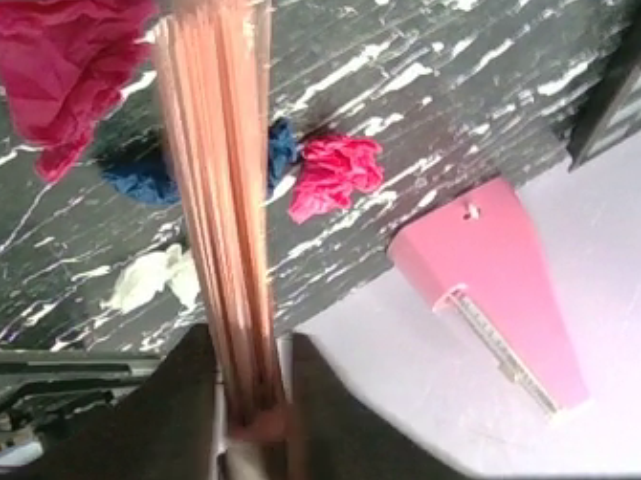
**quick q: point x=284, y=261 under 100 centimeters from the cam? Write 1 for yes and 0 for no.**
1

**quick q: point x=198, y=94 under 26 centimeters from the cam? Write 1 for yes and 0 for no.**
1

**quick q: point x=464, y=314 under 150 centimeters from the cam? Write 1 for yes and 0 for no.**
1

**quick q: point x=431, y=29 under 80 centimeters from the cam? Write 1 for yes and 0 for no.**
1

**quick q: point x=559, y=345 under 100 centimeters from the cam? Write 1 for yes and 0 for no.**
1

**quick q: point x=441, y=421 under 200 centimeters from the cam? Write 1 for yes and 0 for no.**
1

